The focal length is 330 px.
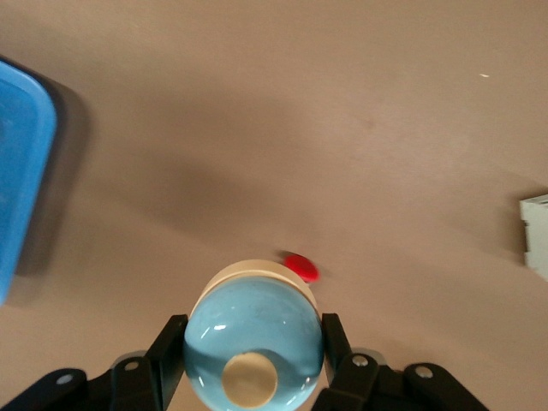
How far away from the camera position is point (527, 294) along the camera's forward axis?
34.9cm

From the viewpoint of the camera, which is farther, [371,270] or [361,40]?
[371,270]

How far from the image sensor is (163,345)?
0.13m

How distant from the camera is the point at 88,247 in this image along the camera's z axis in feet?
1.17

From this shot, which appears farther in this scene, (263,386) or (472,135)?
(472,135)

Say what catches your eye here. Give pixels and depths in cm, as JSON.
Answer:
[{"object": "pale-blue domed bell", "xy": [253, 343], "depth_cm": 12.0}]

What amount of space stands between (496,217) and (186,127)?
32.0 centimetres

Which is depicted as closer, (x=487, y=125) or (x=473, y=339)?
(x=487, y=125)

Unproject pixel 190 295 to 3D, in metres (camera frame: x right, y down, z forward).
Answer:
(-0.095, 0.099, 0.367)

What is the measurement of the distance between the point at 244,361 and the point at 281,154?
232mm

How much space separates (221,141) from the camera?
0.32 m

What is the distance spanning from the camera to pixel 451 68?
0.30m

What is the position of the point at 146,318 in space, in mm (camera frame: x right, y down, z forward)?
(-148, 129, 378)

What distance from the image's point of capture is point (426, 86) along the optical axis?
0.30m

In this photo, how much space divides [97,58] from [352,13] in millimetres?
237

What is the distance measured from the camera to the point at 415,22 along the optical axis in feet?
0.94

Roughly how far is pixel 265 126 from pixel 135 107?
0.13 m

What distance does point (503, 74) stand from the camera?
11.61 inches
